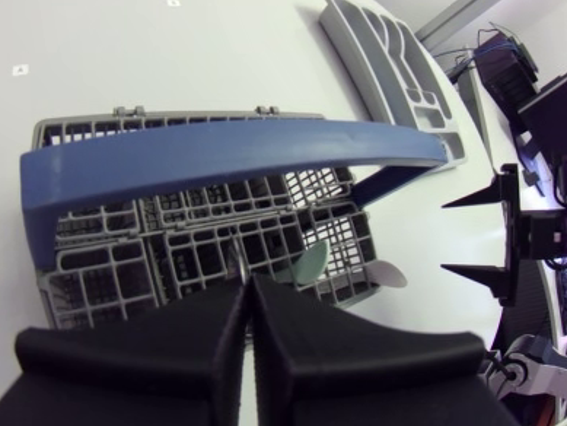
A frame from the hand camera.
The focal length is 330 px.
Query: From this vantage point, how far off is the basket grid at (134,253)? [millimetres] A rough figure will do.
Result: The depth is 153 mm.
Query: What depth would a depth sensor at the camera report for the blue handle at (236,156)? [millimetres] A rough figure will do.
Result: 87 mm or so.
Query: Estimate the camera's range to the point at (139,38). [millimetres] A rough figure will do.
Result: 330 mm.
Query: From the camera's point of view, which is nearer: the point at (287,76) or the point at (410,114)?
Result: The point at (287,76) is closer to the camera.
